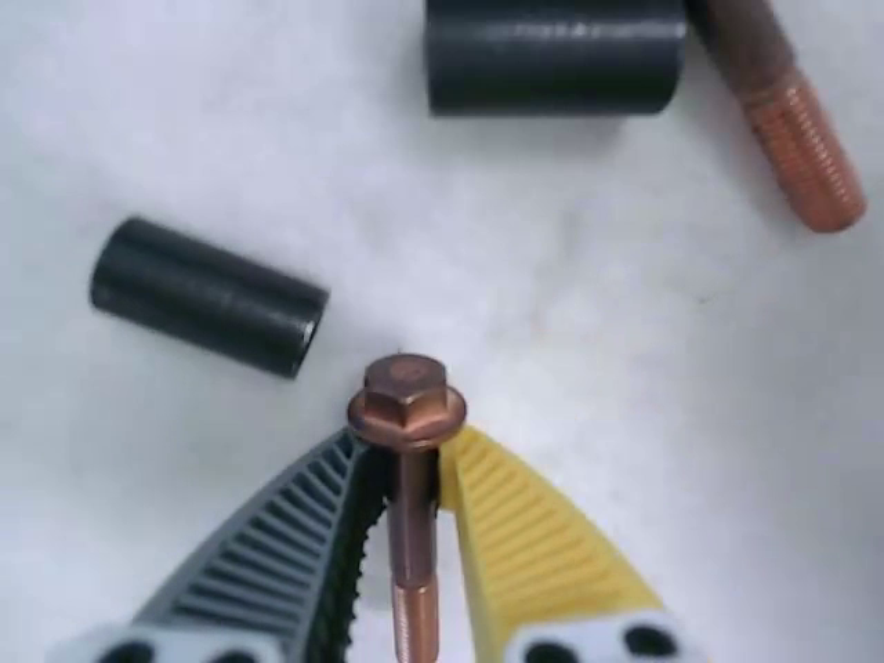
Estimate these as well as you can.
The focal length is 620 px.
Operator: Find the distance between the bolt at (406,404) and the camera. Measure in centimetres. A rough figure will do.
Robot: 10
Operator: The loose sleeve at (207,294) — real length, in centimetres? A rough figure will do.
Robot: 3
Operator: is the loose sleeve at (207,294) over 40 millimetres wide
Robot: No
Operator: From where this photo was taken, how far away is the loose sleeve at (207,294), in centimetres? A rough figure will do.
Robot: 10
